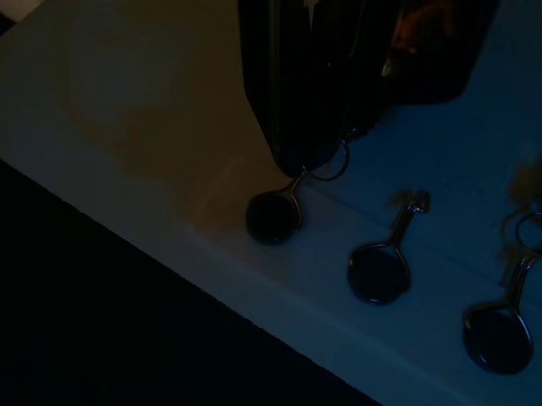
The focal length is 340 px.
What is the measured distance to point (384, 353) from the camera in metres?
0.11

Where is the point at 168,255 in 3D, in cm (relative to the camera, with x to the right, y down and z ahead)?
(-3.8, 1.6, 12.1)

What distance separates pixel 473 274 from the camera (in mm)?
116

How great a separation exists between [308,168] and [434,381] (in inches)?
3.13

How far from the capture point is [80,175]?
0.13 metres

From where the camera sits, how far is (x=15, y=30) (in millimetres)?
156

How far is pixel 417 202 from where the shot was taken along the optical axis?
124 mm

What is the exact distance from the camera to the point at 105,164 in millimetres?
131

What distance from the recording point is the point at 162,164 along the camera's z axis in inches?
5.21

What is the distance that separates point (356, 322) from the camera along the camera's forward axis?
112 millimetres

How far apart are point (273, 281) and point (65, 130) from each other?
4.14 inches

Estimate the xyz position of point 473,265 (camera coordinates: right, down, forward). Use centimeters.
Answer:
(7.1, 2.0, 11.7)

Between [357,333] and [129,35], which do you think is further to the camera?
[129,35]

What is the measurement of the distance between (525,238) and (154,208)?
13.6 centimetres

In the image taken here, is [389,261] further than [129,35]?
No

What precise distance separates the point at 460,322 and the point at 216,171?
102mm

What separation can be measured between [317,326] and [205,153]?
77 mm

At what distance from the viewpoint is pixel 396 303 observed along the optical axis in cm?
11.4

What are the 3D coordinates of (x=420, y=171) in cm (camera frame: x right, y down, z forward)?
(5.7, -1.5, 12.8)

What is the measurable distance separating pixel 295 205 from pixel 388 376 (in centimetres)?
6.5
